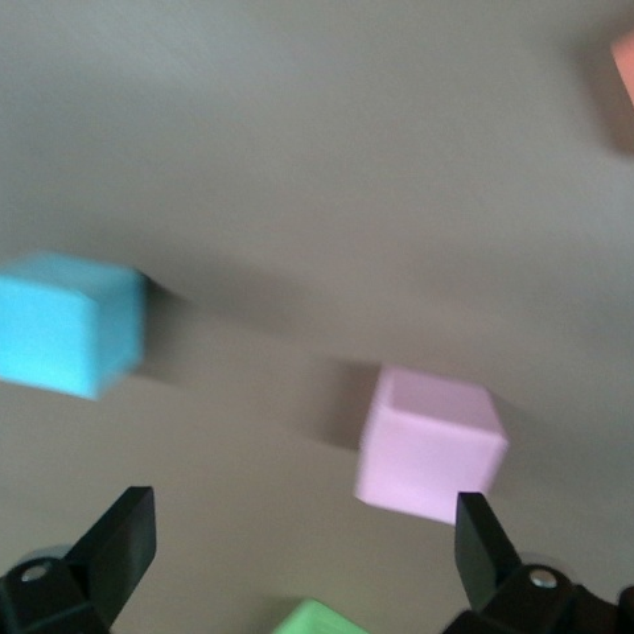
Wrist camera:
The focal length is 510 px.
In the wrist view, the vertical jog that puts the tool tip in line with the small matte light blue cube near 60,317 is 5.6 centimeters up.
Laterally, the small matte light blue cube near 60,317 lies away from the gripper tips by 13.4 centimeters left.
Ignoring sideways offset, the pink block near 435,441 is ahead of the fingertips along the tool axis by 9.6 centimeters.
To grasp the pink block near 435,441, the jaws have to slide right.
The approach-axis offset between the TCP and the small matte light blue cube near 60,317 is 10.4 centimeters.
